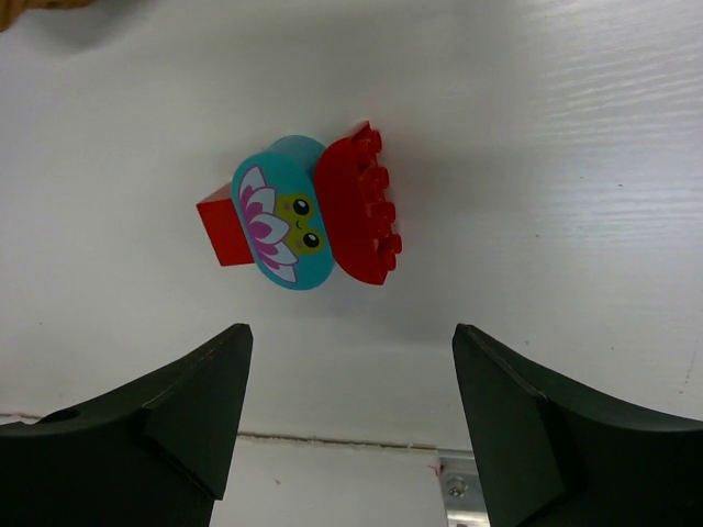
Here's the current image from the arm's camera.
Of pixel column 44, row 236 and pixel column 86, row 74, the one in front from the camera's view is pixel column 86, row 74.
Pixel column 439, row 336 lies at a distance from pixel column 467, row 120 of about 11.0 centimetres.
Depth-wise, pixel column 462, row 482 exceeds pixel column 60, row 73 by 5.8 centimetres.
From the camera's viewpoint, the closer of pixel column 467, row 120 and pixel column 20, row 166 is pixel column 467, row 120.
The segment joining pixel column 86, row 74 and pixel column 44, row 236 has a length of 11.6 centimetres.
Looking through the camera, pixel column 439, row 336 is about 22.8 centimetres away.
